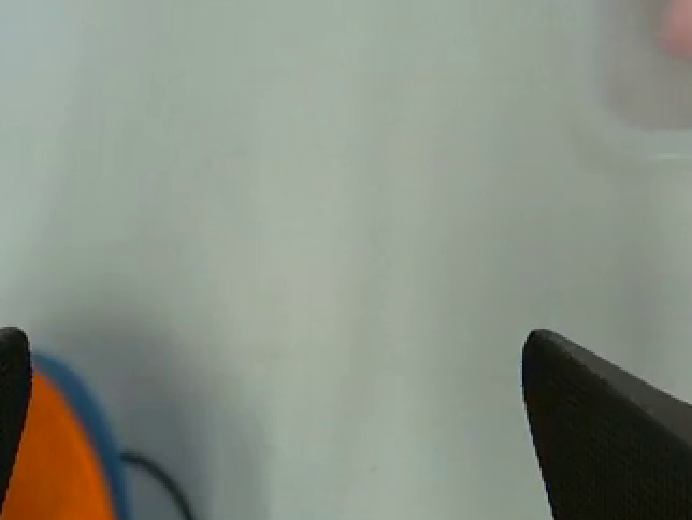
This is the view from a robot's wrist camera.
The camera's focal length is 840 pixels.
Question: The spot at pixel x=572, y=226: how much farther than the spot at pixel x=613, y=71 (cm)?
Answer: 6.5 centimetres.

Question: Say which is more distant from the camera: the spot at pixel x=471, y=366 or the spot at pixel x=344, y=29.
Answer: The spot at pixel x=344, y=29.

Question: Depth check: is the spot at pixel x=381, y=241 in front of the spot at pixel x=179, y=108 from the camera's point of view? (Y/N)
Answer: Y.

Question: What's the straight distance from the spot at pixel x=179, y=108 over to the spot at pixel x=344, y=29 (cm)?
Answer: 13.2 centimetres.

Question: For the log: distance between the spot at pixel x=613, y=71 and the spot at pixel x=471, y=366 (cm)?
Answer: 16.6 centimetres.

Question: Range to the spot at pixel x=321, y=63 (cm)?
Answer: 54.9 centimetres.

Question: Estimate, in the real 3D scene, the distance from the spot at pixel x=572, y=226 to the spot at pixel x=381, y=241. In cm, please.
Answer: 10.8 centimetres.

